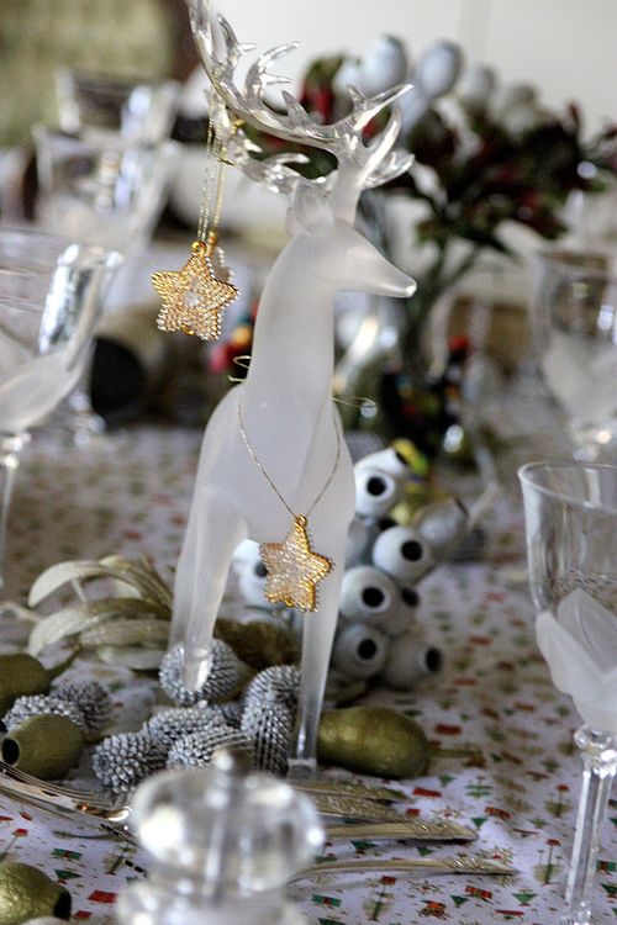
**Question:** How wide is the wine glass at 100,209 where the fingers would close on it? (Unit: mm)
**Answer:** 71 millimeters

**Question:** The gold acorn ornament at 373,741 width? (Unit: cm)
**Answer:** 2.3 centimeters

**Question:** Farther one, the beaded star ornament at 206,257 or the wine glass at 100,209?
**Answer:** the wine glass

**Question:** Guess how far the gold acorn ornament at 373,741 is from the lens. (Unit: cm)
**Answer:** 64.9 centimeters

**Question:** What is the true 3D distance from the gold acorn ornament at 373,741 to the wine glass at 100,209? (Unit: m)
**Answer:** 0.551 meters

